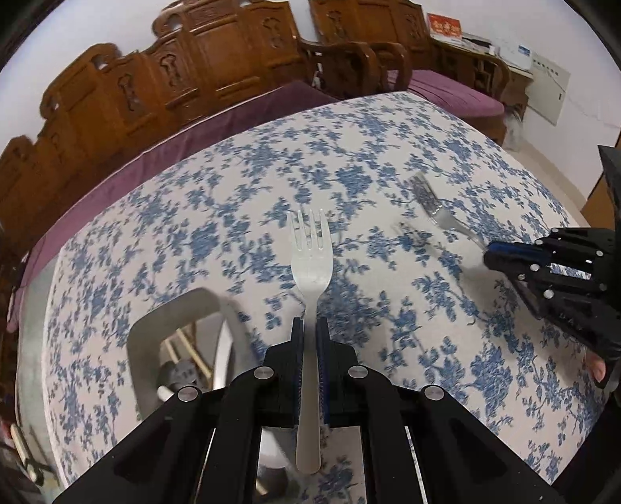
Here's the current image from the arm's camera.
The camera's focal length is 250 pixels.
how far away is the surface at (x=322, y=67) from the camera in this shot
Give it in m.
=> 0.768 m.
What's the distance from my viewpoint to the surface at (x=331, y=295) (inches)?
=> 9.7 in.
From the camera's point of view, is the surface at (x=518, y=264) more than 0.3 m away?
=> No.
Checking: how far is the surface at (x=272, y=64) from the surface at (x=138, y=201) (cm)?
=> 89.1 cm.
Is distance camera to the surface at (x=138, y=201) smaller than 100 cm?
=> Yes.
